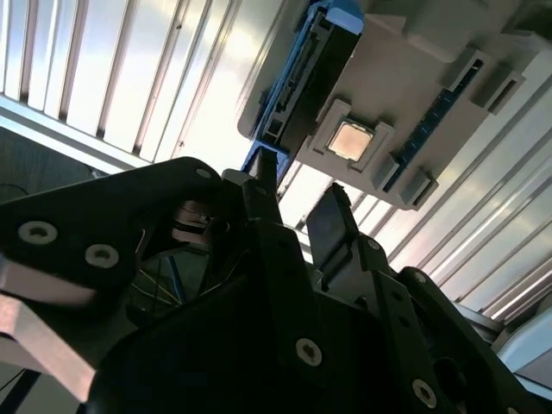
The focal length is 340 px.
Estimate the real-world distance between pixel (x=314, y=327) and pixel (x=108, y=199).
[A] 11 centimetres
[B] 6 centimetres
[C] 3 centimetres
Answer: B
I want to know how far pixel (x=392, y=94) is from the camera.
[A] 49 centimetres
[B] 31 centimetres
Answer: B
Range to pixel (x=436, y=179)?
[A] 36 centimetres
[B] 72 centimetres
Answer: A
